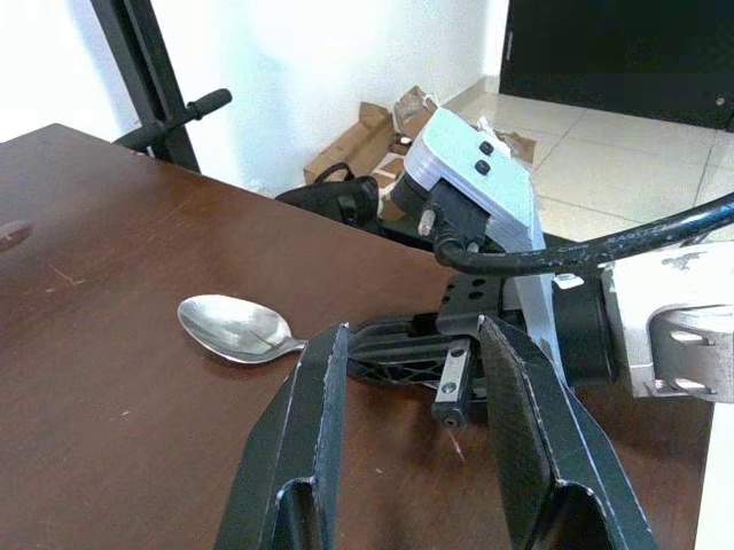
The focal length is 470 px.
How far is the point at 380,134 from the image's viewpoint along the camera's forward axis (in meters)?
1.489

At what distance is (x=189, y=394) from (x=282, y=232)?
150 millimetres

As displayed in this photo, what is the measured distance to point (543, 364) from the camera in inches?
3.30

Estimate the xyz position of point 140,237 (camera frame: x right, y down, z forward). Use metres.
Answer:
(-0.185, -0.028, 0.373)

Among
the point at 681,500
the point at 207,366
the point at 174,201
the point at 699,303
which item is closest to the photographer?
the point at 699,303

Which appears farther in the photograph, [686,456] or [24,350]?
[24,350]

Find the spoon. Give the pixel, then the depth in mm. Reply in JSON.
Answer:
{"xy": [235, 325], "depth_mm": 286}

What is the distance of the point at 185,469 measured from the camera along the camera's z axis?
0.721ft

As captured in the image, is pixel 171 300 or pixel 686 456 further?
pixel 171 300

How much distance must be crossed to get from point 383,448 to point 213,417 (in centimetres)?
9.0

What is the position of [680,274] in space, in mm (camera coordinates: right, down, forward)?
(113, 1, 169)

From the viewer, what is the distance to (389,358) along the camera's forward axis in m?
0.231

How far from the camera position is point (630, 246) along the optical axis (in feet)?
0.396

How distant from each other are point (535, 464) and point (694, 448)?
0.201m

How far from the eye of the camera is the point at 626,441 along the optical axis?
0.722 feet

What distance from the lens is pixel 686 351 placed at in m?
0.166

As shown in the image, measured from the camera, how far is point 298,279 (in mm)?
321

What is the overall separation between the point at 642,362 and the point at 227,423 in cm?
19.2
